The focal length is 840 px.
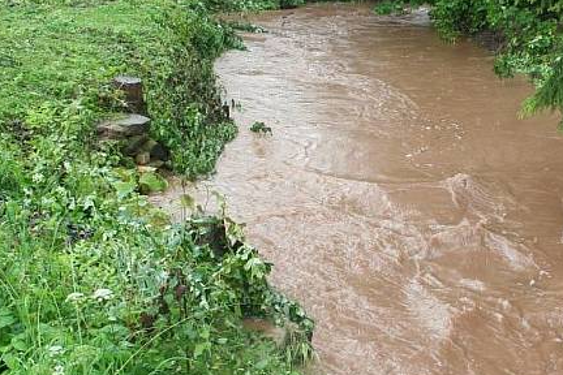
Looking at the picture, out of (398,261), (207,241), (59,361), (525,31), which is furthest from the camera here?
(525,31)

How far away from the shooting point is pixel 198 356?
419 centimetres

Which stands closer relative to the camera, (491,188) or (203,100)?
(491,188)

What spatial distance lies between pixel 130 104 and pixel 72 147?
1.69m

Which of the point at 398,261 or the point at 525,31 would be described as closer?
the point at 398,261

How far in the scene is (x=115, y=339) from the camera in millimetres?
4028

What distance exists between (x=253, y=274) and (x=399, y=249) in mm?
2470

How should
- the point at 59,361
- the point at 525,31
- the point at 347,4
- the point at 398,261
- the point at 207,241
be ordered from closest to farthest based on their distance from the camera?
1. the point at 59,361
2. the point at 207,241
3. the point at 398,261
4. the point at 525,31
5. the point at 347,4

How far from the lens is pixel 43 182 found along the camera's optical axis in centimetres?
628

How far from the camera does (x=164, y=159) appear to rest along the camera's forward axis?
8.68 metres

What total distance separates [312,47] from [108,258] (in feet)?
40.1

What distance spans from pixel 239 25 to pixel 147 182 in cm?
1122

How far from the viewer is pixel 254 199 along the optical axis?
28.0 ft

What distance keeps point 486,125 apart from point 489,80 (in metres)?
2.86

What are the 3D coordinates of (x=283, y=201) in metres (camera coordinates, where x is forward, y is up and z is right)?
(8.54, -0.14, 0.02)

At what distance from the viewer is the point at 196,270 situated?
4.76 metres

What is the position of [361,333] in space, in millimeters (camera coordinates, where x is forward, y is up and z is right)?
(6010, -1052, 574)

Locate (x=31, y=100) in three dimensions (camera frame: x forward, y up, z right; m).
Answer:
(8.11, 0.79, -2.29)

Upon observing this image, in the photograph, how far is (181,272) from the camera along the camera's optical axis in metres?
4.65

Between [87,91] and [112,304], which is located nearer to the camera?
[112,304]

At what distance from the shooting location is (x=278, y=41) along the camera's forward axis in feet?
55.8

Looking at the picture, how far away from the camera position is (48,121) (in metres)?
7.59

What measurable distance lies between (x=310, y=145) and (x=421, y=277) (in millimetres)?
3913
